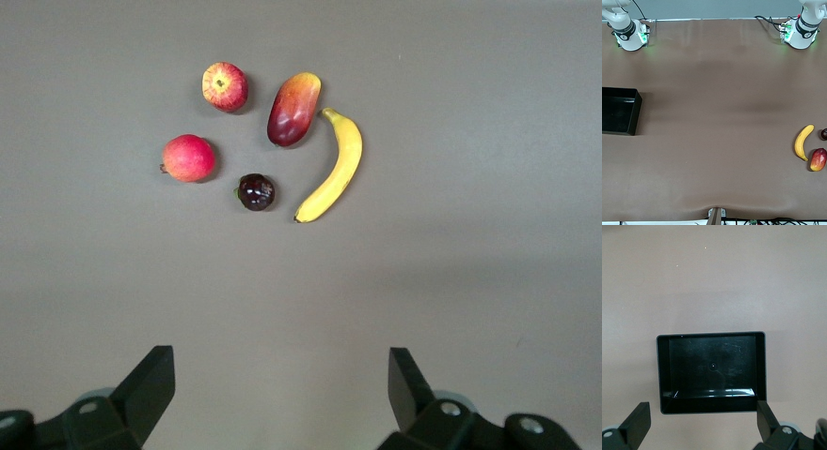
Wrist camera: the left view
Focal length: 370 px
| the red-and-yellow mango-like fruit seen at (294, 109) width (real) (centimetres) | 6.5 |
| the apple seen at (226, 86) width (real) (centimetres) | 6.8 |
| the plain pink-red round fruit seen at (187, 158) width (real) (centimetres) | 7.9 |
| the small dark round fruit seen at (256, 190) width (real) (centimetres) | 6.0 |
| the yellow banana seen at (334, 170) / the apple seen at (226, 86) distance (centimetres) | 20.8 |
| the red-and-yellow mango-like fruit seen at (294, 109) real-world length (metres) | 0.120 |
